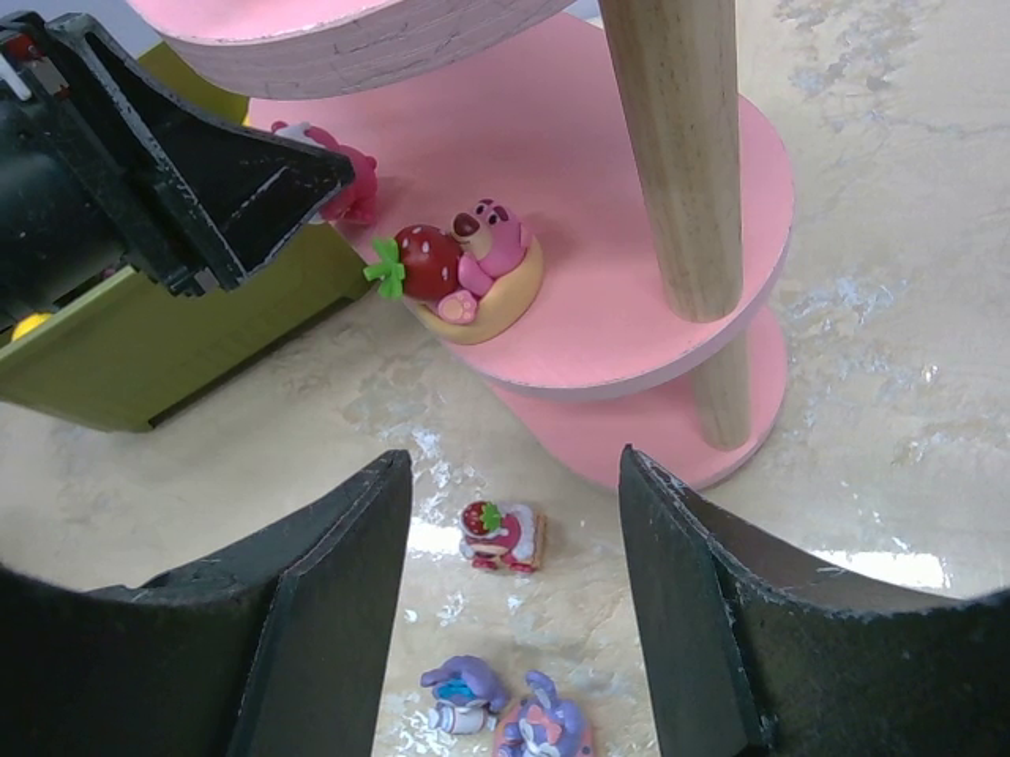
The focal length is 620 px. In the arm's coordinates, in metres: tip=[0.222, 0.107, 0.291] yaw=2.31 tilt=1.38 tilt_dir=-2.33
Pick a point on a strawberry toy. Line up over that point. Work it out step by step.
Strawberry toy: pixel (418, 261)
Going straight down, the gripper lands at: (671, 617)
Offset right in the image ~ -0.050 m
Offset up in the image ~ 0.100 m
Image right, in the arm's axes = (cos(yaw), sin(yaw)) = (cos(2.31), sin(2.31)) = (-0.674, 0.739)
Image up, in the arm's axes = (-sin(yaw), cos(yaw)) = (-0.739, -0.674)
Move = offset right * image right + offset up * image up = -0.050 * (-0.674, 0.739) + 0.100 * (-0.739, -0.674) = (-0.040, -0.104) m
Goal = tip + move = (0.222, 0.107) + (-0.040, -0.104) = (0.182, 0.003) m
Distance to move = sqrt((-0.040)**2 + (-0.104)**2) = 0.111 m
Lined up before the move (within 0.02 m)? 0.111 >= 0.02, so no
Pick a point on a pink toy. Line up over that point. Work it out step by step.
Pink toy: pixel (352, 205)
Going straight down, the gripper lands at: (671, 617)
Offset right in the image ~ -0.112 m
Offset up in the image ~ 0.177 m
Image right, in the arm's axes = (cos(yaw), sin(yaw)) = (cos(2.31), sin(2.31)) = (-0.674, 0.739)
Image up, in the arm's axes = (-sin(yaw), cos(yaw)) = (-0.739, -0.674)
Move = offset right * image right + offset up * image up = -0.112 * (-0.674, 0.739) + 0.177 * (-0.739, -0.674) = (-0.055, -0.202) m
Goal = tip + move = (0.222, 0.107) + (-0.055, -0.202) = (0.167, -0.095) m
Distance to move = sqrt((-0.055)**2 + (-0.202)**2) = 0.209 m
Lined up before the move (within 0.02 m)? 0.209 >= 0.02, so no
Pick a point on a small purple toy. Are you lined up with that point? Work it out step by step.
Small purple toy: pixel (471, 694)
Going straight down, the gripper lands at: (671, 617)
Offset right in the image ~ -0.111 m
Offset up in the image ~ -0.044 m
Image right, in the arm's axes = (cos(yaw), sin(yaw)) = (cos(2.31), sin(2.31)) = (-0.674, 0.739)
Image up, in the arm's axes = (-sin(yaw), cos(yaw)) = (-0.739, -0.674)
Move = offset right * image right + offset up * image up = -0.111 * (-0.674, 0.739) + (-0.044) * (-0.739, -0.674) = (0.107, -0.052) m
Goal = tip + move = (0.222, 0.107) + (0.107, -0.052) = (0.329, 0.055) m
Distance to move = sqrt(0.107**2 + (-0.052)**2) = 0.119 m
Lined up (within 0.02 m)? 0.119 >= 0.02, so no
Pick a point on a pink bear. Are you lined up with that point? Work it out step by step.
Pink bear: pixel (496, 240)
Going straight down, the gripper lands at: (671, 617)
Offset right in the image ~ -0.026 m
Offset up in the image ~ 0.117 m
Image right, in the arm's axes = (cos(yaw), sin(yaw)) = (cos(2.31), sin(2.31)) = (-0.674, 0.739)
Image up, in the arm's axes = (-sin(yaw), cos(yaw)) = (-0.739, -0.674)
Move = offset right * image right + offset up * image up = -0.026 * (-0.674, 0.739) + 0.117 * (-0.739, -0.674) = (-0.069, -0.098) m
Goal = tip + move = (0.222, 0.107) + (-0.069, -0.098) = (0.153, 0.009) m
Distance to move = sqrt((-0.069)**2 + (-0.098)**2) = 0.120 m
Lined up (within 0.02 m)? 0.120 >= 0.02, so no
